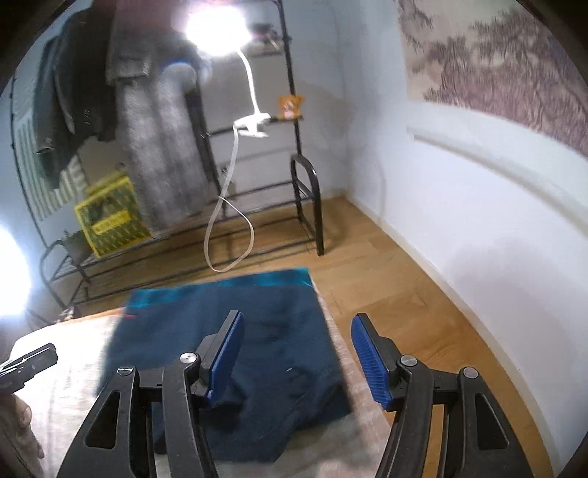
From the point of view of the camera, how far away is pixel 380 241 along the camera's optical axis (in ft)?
3.419

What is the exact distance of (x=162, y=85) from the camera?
46.3 cm

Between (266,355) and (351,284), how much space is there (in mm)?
669

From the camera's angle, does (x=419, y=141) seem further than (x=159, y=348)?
Yes

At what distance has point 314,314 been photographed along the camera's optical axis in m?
0.273

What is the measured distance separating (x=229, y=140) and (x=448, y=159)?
1.038 meters

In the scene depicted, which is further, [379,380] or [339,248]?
[339,248]

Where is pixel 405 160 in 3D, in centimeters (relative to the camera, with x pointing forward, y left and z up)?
(77.0, -44.3, 38.2)

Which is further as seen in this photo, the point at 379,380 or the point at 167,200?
the point at 167,200

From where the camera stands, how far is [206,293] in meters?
0.305

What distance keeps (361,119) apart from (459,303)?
37.75 inches

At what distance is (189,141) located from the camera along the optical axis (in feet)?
2.101

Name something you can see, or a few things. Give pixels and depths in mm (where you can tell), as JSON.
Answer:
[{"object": "yellow-green box", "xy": [110, 220], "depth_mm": 707}, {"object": "white wall", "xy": [477, 228], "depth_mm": 508}, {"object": "dangling white cable", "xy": [228, 228]}, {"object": "black metal rack", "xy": [304, 205], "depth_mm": 1270}, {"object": "lamp", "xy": [217, 26]}]

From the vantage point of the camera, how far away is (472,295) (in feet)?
1.888

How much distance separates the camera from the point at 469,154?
449 mm

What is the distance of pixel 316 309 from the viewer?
0.923 ft

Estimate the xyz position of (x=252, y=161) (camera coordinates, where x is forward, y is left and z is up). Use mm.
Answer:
(1179, 230, 527)

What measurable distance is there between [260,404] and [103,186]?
95.9 cm
